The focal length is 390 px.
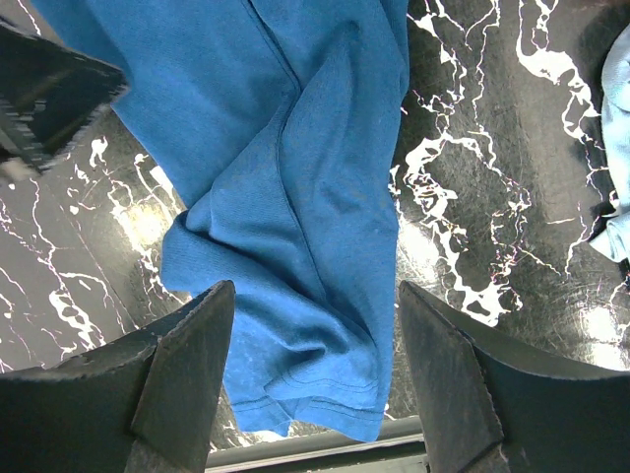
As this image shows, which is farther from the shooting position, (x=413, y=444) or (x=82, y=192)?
(x=413, y=444)

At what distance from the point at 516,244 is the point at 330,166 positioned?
13.4 centimetres

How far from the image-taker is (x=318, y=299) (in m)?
0.27

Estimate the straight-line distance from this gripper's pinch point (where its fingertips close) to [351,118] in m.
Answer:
0.11

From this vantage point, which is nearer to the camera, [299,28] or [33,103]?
[33,103]

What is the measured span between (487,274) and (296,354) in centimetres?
14.4

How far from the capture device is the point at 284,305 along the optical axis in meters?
0.26

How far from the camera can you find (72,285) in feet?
1.02

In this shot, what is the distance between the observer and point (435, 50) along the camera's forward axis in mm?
214

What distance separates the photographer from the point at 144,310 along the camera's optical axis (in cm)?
31.3

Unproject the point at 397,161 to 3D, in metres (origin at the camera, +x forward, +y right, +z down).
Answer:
(0.240, 0.049, -0.050)

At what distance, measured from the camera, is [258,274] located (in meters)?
0.25

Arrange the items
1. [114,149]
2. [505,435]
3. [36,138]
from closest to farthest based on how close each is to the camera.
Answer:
[505,435]
[36,138]
[114,149]

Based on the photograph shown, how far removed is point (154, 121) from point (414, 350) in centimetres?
21.2

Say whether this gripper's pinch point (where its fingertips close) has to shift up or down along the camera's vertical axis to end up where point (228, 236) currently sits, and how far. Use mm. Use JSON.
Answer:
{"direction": "up", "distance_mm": 22}

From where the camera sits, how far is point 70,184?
0.28 meters

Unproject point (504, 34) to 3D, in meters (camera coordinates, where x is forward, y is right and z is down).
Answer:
(0.207, 0.100, -0.111)

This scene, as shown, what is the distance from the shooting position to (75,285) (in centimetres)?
31.2

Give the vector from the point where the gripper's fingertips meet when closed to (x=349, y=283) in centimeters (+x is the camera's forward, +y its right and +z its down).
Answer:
(12.1, 2.3, 1.0)

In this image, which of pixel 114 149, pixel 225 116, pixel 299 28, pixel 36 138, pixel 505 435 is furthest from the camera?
pixel 114 149

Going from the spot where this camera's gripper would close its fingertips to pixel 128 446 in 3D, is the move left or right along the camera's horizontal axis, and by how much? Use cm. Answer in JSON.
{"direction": "left", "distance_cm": 3.2}

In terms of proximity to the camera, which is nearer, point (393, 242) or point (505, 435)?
point (505, 435)

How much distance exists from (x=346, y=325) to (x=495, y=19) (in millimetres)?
202

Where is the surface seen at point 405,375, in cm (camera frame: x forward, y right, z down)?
(30.6, 6.9, 10.8)

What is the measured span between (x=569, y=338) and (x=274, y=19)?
0.29 m

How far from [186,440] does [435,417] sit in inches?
2.58

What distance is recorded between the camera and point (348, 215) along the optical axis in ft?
0.82
